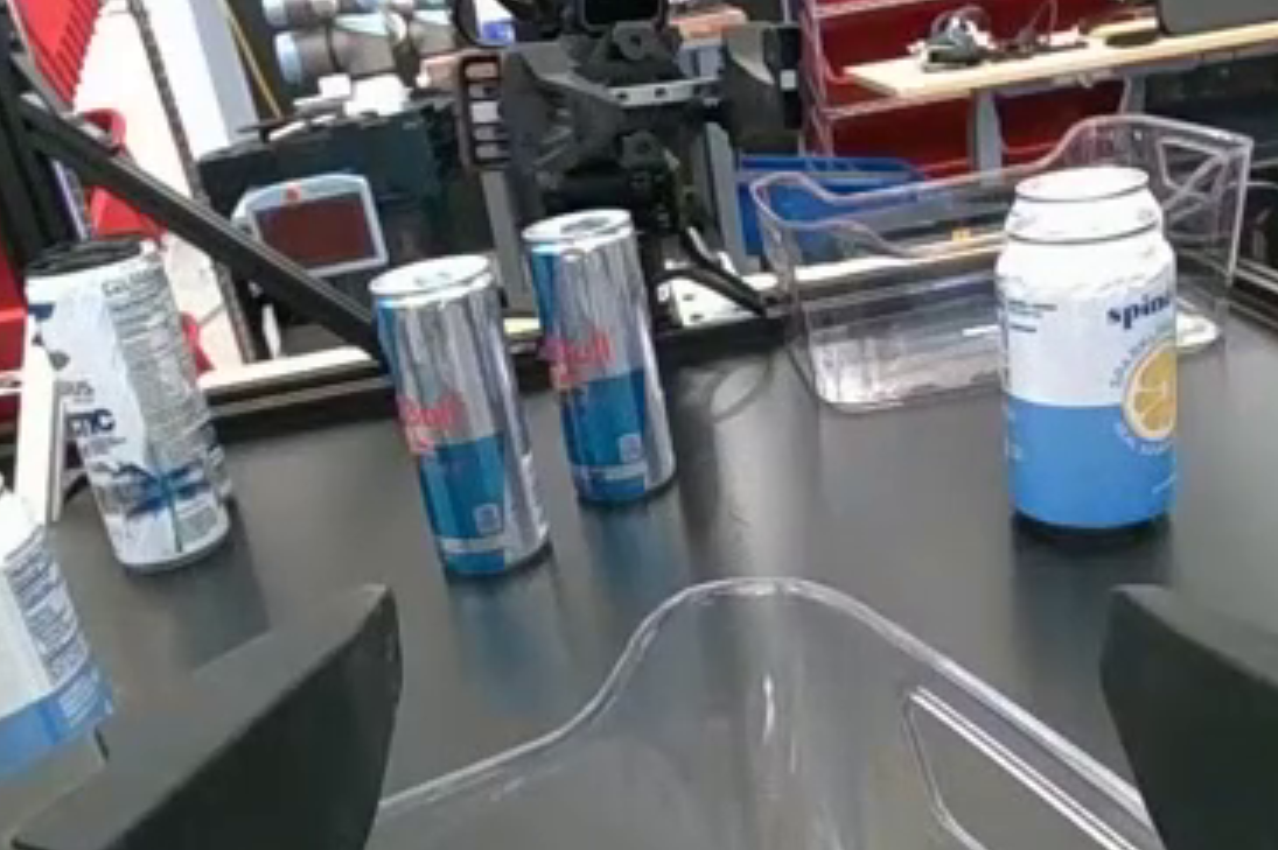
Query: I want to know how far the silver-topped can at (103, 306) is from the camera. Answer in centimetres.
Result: I'd say 55.7 cm.
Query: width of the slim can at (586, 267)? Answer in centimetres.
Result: I'd put it at 5.1 cm.
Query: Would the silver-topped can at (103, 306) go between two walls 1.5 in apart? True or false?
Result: false
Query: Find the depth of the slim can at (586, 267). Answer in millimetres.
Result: It's roughly 529 mm from the lens.
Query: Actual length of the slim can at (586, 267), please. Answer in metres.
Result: About 0.144 m.
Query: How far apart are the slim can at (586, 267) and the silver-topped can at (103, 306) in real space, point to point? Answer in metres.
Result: About 0.242 m.
